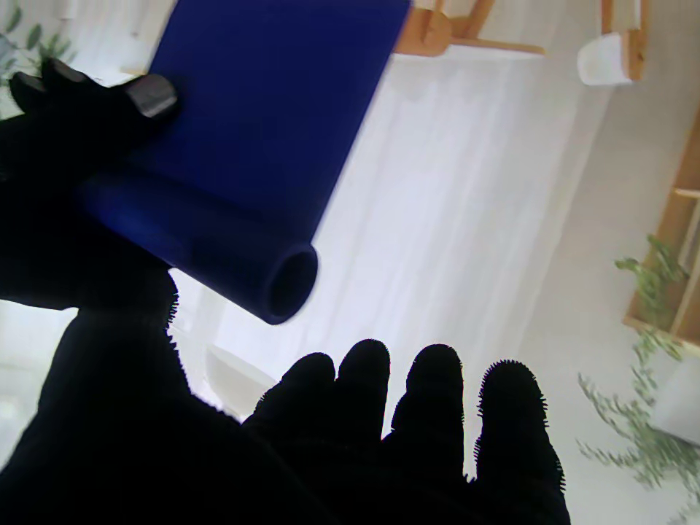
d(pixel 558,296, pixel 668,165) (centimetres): 13.6
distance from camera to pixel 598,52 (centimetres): 37.9
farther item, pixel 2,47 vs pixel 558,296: pixel 2,47
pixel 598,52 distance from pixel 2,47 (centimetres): 105.3
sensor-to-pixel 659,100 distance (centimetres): 35.5
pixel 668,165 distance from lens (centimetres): 34.5
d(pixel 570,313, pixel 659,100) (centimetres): 19.4
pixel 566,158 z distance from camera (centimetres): 37.6
